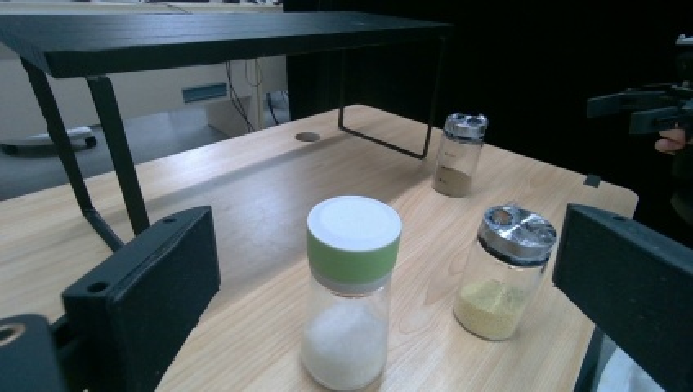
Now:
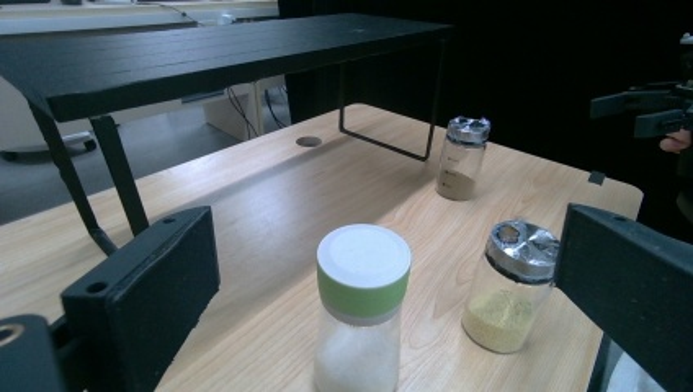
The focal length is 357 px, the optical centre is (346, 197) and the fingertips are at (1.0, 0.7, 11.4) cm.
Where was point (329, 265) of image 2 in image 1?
[319, 230]
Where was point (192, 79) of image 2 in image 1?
[192, 49]
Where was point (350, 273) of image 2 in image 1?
[340, 237]
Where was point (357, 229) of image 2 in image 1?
[349, 200]
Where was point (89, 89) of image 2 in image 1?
[88, 48]
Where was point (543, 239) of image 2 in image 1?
[535, 222]
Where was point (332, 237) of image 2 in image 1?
[323, 206]
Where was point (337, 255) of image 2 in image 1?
[328, 222]
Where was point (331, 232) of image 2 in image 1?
[323, 200]
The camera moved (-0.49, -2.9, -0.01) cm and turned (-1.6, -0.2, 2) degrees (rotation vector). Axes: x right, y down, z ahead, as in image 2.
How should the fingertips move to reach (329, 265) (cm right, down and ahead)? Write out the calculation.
Same point in image 1: (319, 230)
Lens distortion: small
Without the rotation = (319, 230) rotated by (1.6, 0.2, -2) degrees = (321, 221)
Shift in y = 221 − 265 = -44 px
Pixels from centre = 221 − 197 = 24 px
Depth = (focal length × move down − pixels from centre × move ahead) ÷ shift = (357 × (-2.9) − 24 × (-0.01)) ÷ (-44) = (-1035.3 − (-0.24)) ÷ (-44) = -1035.06 ÷ (-44) = 23.5 cm
Right of the camera = (x − centre x) × depth ÷ focal length = (329 − 346) × 23.5 ÷ 357 = -1.1 cm
Down from the camera = (y − centre y) × depth ÷ focal length = (265 − 197) × 23.5 ÷ 357 = 4.5 cm
From the fingertips = (right, down, depth) − fingertips = (-1.1, 4.5, 23.5) − (1.0, 0.7, 11.4) = (-2.1, 3.8, 12.1) cm
Would the fingertips close on that exact spot? no
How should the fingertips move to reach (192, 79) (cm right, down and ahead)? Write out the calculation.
Same point in image 1: (192, 49)
Lens distortion: small
Without the rotation = (192, 49) rotated by (1.6, 0.2, -2) degrees = (186, 43)
Shift in y = 43 − 79 = -36 px
Pixels from centre = 43 − 197 = -154 px
Depth = (focal length × move down − pixels from centre × move ahead) ÷ shift = (357 × (-2.9) − (-154) × (-0.01)) ÷ (-36) = (-1035.3 − 1.54) ÷ (-36) = -1036.84 ÷ (-36) = 28.8 cm
Right of the camera = (x − centre x) × depth ÷ focal length = (192 − 346) × 28.8 ÷ 357 = -12.4 cm
Down from the camera = (y − centre y) × depth ÷ focal length = (79 − 197) × 28.8 ÷ 357 = -9.5 cm
From the fingertips = (right, down, depth) − fingertips = (-12.4, -9.5, 28.8) − (1.0, 0.7, 11.4) = (-13.4, -10.2, 17.4) cm
Would the fingertips close on that exact spot? no
